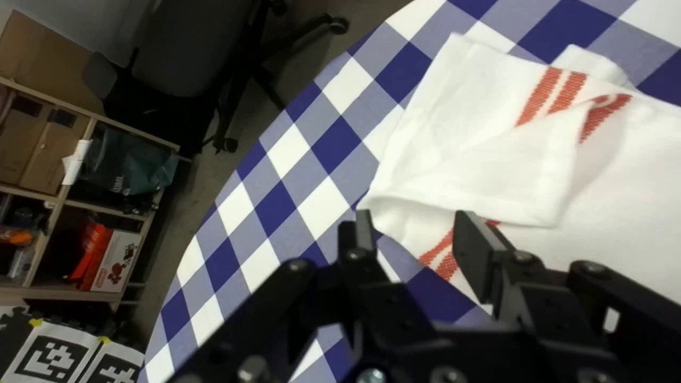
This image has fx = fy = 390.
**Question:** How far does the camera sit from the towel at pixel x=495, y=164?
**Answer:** ~262 millimeters

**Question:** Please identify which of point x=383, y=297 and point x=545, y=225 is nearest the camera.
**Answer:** point x=383, y=297

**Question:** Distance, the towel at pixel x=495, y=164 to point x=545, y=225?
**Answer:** ~50 millimeters

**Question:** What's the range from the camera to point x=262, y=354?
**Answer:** ~86 millimeters

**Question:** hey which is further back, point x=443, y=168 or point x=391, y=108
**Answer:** point x=391, y=108

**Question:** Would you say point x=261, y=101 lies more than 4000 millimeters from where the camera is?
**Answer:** no

